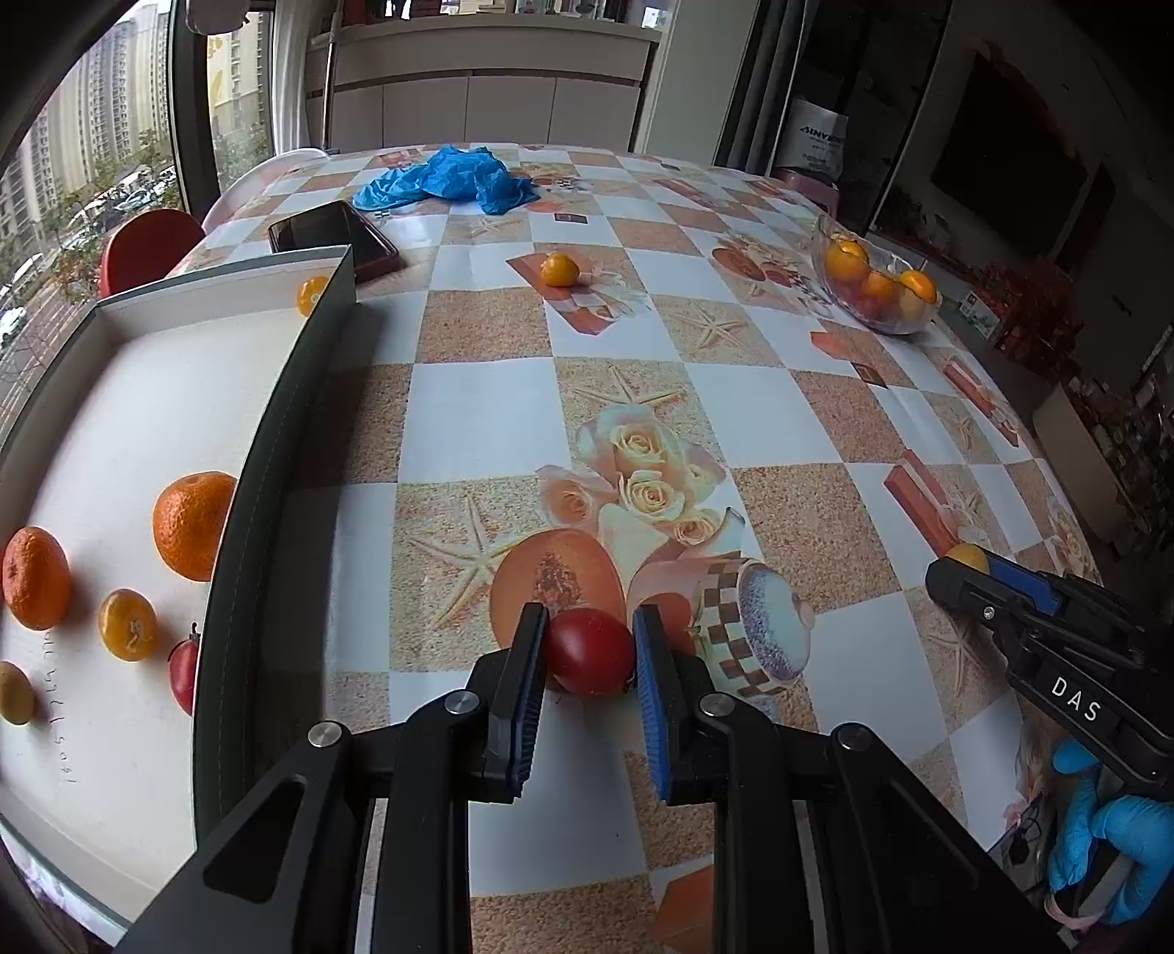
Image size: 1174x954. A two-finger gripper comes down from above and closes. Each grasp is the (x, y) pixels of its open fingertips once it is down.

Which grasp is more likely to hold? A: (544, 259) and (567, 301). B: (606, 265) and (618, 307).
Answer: A

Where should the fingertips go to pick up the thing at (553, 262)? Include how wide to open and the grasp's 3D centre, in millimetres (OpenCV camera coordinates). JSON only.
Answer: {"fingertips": [[529, 280], [588, 277]], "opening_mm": 35, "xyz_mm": [-18, -126, 233]}

